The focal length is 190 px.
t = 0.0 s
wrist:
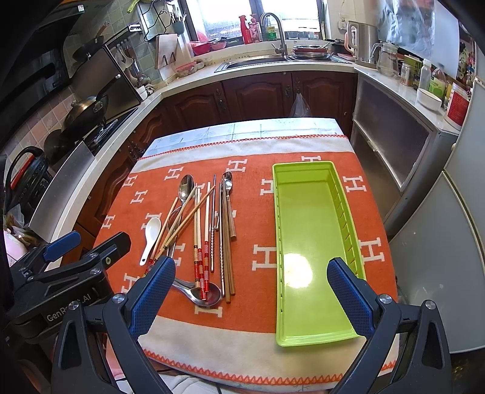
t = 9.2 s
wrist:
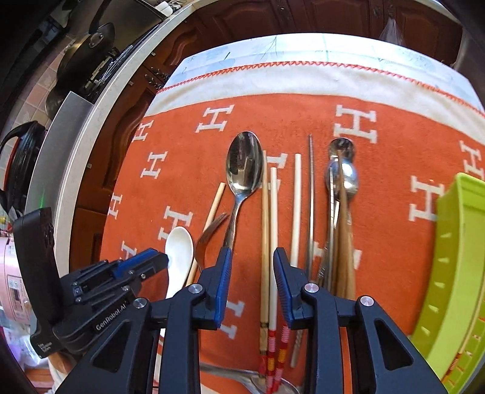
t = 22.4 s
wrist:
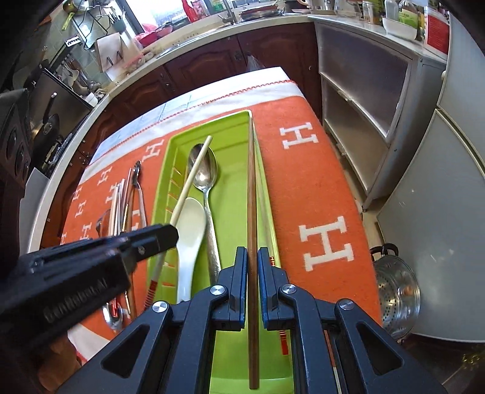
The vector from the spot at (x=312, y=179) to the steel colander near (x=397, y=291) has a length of 50.6 centimeters.
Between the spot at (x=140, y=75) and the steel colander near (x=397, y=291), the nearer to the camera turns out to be the steel colander near (x=397, y=291).
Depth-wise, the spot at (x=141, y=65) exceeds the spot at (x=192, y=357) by 78.1 centimeters.
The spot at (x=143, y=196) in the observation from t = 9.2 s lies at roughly 25.7 centimeters from the camera.
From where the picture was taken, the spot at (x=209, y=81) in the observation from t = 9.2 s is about 26.9 centimeters away.
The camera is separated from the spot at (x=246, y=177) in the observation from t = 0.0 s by 40.1 centimeters.
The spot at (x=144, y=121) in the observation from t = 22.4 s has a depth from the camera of 44.5 centimeters.
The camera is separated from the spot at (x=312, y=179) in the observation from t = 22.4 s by 20.9 centimeters.
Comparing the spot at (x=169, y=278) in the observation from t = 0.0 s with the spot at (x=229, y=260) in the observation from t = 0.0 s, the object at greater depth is the spot at (x=229, y=260) in the observation from t = 0.0 s.
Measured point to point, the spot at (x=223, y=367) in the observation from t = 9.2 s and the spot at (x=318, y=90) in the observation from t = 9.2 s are 35.5 centimeters apart.
